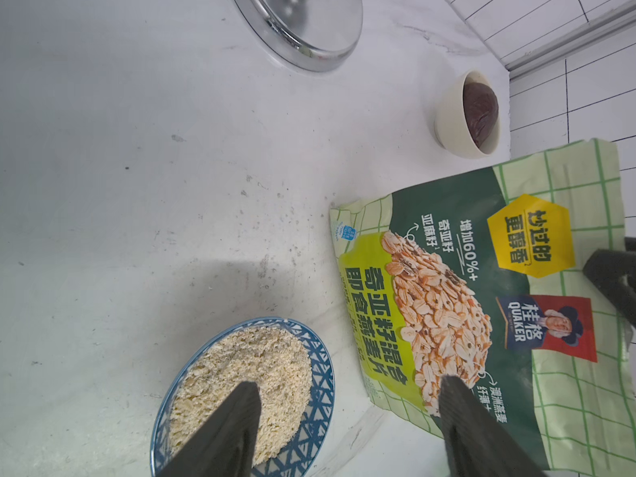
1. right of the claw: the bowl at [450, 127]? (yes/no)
Yes.
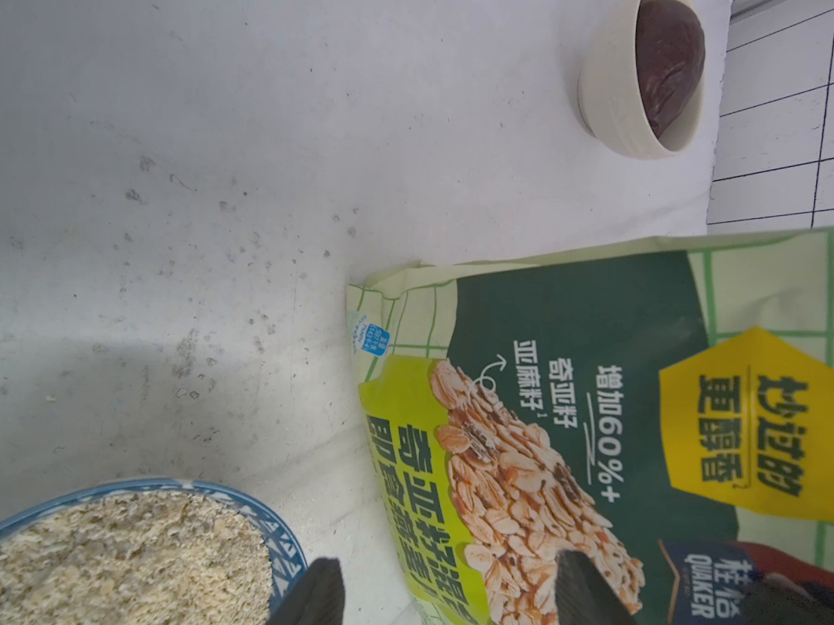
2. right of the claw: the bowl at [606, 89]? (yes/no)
Yes.
